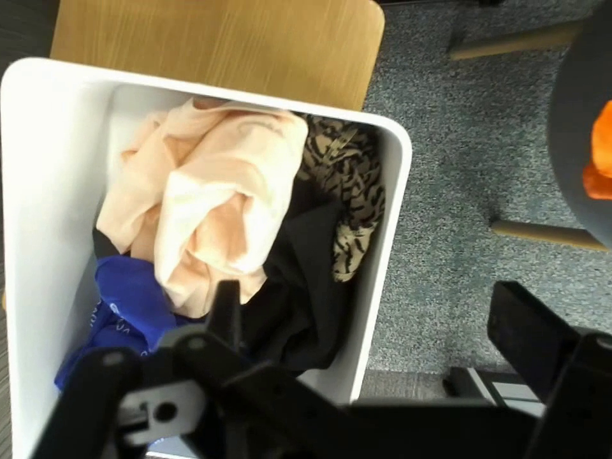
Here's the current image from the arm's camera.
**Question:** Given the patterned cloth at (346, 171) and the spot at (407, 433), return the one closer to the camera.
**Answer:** The spot at (407, 433)

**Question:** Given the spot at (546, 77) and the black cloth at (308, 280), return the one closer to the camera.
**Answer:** The black cloth at (308, 280)

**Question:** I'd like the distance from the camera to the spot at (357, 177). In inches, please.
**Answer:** 14.1 inches

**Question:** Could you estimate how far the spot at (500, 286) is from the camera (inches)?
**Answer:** 6.3 inches

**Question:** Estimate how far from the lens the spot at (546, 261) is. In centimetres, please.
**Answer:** 124.7 centimetres

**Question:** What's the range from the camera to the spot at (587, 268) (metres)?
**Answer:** 1.254 metres

